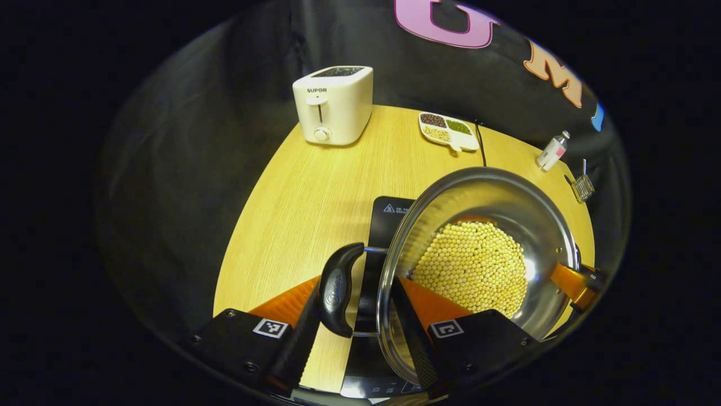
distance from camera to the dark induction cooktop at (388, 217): 0.217 m.
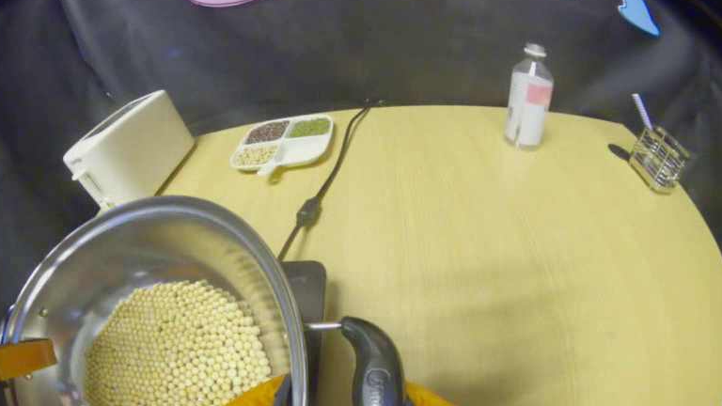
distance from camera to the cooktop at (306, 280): 0.220 m.
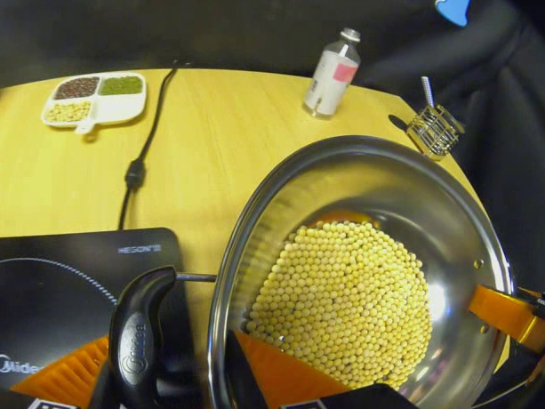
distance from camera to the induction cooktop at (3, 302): 0.127 m.
